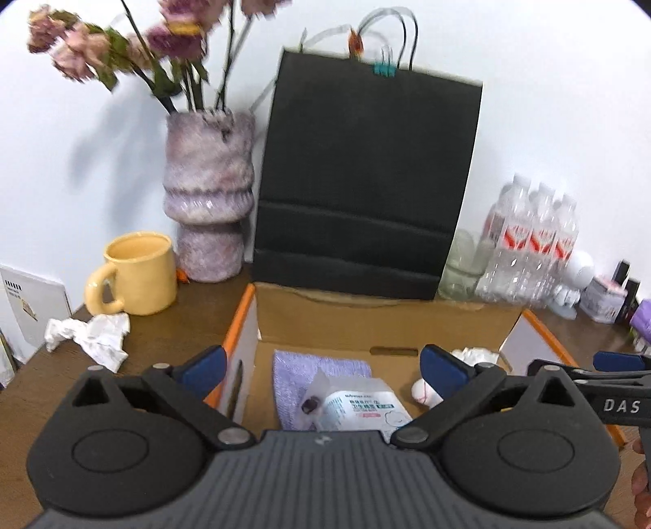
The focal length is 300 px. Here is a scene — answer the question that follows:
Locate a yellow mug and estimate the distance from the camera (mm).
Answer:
[138, 277], 311 mm

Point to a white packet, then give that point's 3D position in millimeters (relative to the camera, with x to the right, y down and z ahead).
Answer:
(366, 407), at (30, 95, 198)

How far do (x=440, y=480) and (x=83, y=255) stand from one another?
30.24 inches

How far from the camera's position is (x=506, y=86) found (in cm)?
37.1

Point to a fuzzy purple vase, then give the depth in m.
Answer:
(212, 195), 0.362 m

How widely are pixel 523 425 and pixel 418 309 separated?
267 mm

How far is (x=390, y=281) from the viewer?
405 mm

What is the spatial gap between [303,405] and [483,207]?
448 mm

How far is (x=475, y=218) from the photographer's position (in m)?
0.482

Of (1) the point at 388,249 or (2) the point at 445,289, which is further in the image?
(2) the point at 445,289

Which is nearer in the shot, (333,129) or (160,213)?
(333,129)

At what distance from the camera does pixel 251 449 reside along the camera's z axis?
5.5 centimetres

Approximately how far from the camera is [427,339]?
335 millimetres

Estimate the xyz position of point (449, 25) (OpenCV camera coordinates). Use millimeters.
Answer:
(202, -397, 334)

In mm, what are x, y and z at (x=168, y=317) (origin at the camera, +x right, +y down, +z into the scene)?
(-192, 55, 340)

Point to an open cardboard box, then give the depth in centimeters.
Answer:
[366,318], 31.7 centimeters

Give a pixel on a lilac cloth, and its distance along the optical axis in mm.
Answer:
[301,370], 274 mm

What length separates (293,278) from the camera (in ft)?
1.345

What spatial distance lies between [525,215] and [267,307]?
43.5 cm

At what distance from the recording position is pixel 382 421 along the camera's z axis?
186 mm

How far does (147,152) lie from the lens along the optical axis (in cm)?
45.0

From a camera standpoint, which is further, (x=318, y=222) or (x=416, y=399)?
(x=318, y=222)
